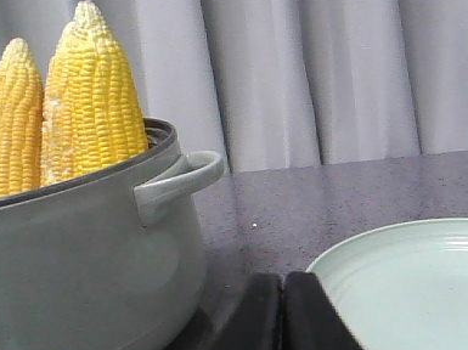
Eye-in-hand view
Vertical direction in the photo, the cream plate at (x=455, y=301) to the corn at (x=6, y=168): up.
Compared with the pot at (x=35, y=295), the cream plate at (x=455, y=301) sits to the right in the photo.
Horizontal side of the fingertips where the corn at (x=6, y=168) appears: left
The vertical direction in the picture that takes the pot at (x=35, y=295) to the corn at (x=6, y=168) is up.
